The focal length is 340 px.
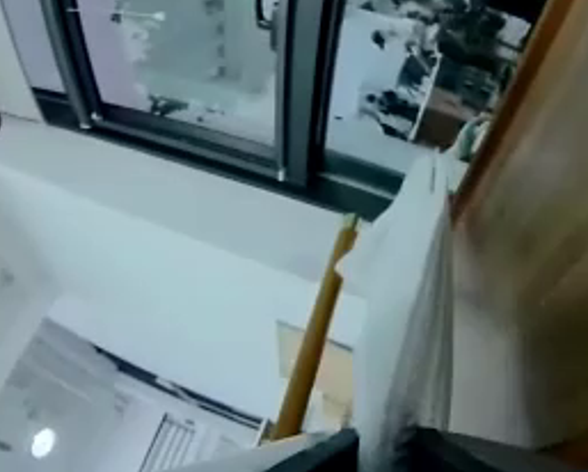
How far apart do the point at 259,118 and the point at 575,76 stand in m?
0.916

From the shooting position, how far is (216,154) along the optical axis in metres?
1.096

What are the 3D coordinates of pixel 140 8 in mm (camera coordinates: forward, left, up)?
(872, 443, 616)

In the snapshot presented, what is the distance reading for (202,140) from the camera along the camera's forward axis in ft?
3.656

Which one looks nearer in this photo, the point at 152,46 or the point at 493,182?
the point at 493,182

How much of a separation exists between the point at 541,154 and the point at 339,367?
1.208 m

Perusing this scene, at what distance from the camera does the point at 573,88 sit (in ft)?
0.523

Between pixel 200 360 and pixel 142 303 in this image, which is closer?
pixel 142 303

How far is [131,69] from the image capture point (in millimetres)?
1045

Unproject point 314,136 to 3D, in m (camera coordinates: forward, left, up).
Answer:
(0.966, -0.052, 0.280)

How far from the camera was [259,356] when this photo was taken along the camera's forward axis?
153.3 cm

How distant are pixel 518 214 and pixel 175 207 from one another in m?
0.969

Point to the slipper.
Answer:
(406, 299)

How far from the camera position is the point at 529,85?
225mm

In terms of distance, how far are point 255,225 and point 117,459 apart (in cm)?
608.9

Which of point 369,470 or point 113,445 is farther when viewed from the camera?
point 113,445

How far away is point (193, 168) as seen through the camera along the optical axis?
1.128m

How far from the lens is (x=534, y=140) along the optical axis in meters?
0.203
